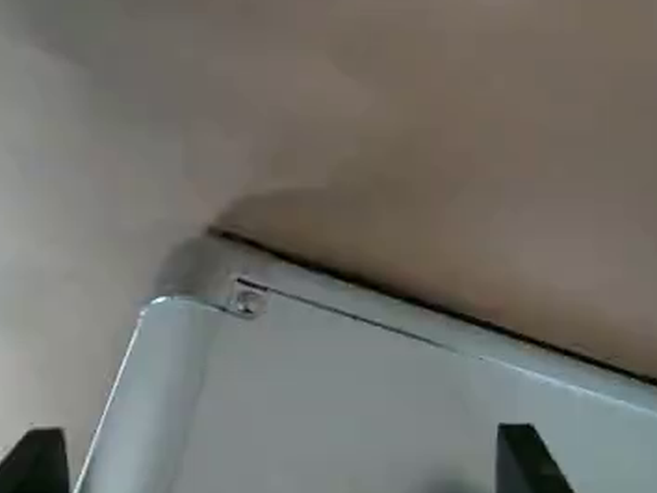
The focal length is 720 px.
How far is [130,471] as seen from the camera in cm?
13.0

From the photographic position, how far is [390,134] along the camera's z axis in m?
0.147

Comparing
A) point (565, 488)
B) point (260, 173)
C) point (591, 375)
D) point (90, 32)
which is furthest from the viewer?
point (591, 375)

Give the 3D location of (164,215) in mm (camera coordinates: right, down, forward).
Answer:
(-40, -8, 175)

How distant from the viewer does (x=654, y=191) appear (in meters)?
0.149

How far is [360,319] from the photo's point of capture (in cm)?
16.5

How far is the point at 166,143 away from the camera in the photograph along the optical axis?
157 millimetres

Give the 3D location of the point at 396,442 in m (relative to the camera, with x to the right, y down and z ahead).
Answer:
(0.014, 0.039, 0.150)

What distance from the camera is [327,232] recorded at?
171 millimetres

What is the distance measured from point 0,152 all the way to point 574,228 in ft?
0.435

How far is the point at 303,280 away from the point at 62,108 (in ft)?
0.214

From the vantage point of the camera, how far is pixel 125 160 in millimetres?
162

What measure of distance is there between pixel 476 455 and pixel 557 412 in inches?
1.11

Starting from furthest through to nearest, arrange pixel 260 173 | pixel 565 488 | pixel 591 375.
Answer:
pixel 591 375
pixel 260 173
pixel 565 488

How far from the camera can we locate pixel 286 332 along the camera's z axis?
0.156 metres

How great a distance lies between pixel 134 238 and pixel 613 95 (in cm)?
11.7

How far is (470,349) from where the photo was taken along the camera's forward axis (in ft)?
0.567

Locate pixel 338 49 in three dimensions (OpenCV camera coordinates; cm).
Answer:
(0.2, -3.7, 13.3)

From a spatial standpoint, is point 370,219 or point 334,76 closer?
point 334,76

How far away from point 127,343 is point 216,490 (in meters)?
0.099

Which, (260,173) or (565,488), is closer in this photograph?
(565,488)

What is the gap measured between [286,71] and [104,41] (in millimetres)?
36

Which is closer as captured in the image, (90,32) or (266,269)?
(90,32)
